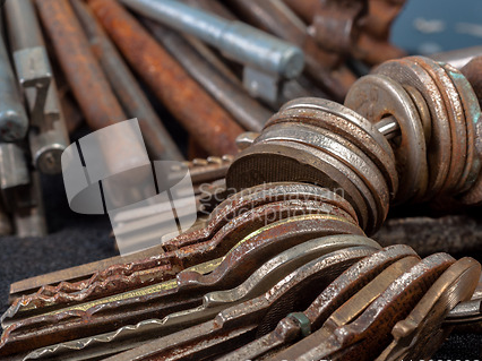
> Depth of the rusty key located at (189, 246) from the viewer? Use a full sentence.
The distance from the camera to the rusty key located at (189, 246) is 12.1 centimetres.
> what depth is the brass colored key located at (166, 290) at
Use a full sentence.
The range from the camera to the brass colored key located at (166, 290) is 11.4 centimetres.
